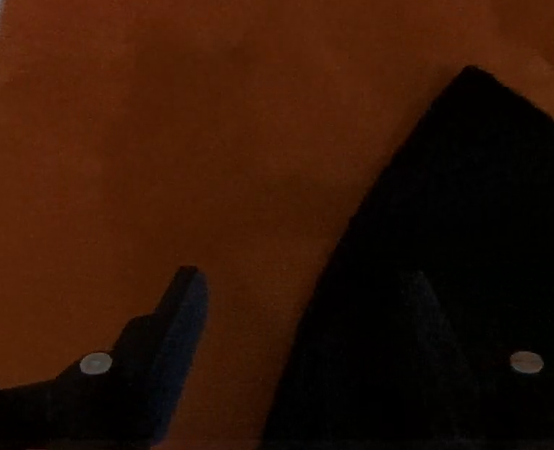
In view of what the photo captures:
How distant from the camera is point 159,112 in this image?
0.271 m

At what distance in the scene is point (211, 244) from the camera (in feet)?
0.778

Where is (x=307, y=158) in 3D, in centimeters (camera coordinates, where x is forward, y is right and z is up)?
(23.1, 1.6, 3.4)

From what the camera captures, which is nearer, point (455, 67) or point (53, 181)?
point (455, 67)

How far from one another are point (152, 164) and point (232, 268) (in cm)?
8.5

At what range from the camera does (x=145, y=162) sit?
0.869ft

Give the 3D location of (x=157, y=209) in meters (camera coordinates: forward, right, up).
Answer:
(0.253, -0.070, 0.008)

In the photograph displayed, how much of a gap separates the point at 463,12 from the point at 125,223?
235 mm

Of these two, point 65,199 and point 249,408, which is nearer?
point 249,408

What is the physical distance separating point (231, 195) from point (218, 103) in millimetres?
61

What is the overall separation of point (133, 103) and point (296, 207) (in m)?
0.138

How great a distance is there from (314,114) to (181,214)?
9.3 cm

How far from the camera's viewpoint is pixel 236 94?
0.838 feet

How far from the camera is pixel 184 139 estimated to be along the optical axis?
26.0 centimetres

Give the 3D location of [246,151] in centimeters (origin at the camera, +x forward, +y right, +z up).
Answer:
(24.4, -1.7, 4.0)

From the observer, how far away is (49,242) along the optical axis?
279 millimetres

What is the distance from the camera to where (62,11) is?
30.3 centimetres

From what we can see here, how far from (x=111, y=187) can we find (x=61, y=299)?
8.2 centimetres

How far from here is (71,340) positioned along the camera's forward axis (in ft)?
0.833

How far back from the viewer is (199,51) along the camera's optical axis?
0.887 feet
